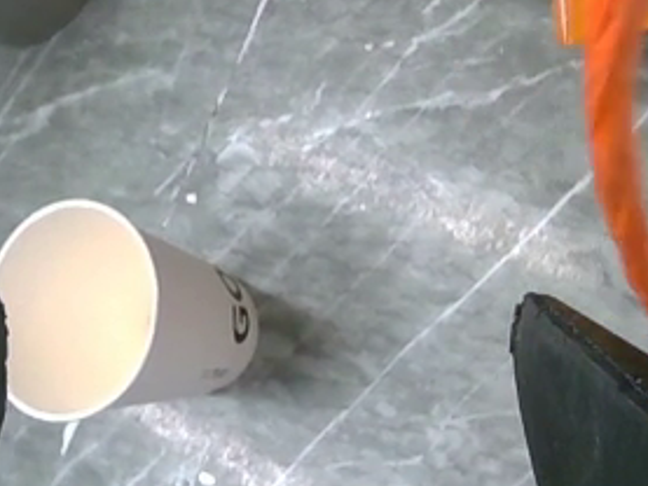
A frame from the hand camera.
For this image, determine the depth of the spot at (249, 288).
Somewhere near 46.1 centimeters.
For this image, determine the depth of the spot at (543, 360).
Somewhere near 13.5 centimeters.
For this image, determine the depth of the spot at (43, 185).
Somewhere near 52.6 centimeters.
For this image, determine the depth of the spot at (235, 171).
Somewhere near 47.5 centimeters.
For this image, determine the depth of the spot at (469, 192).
Somewhere near 42.3 centimeters.
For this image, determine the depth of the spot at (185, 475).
Somewhere near 45.7 centimeters.
